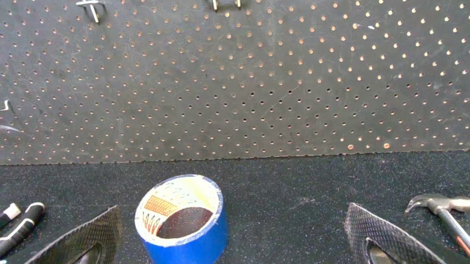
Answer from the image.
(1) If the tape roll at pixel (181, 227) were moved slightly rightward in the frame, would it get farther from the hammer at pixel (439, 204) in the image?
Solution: No.
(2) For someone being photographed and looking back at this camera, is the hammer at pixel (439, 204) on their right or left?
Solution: Left.
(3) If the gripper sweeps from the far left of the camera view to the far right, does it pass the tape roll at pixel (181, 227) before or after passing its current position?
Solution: Before.
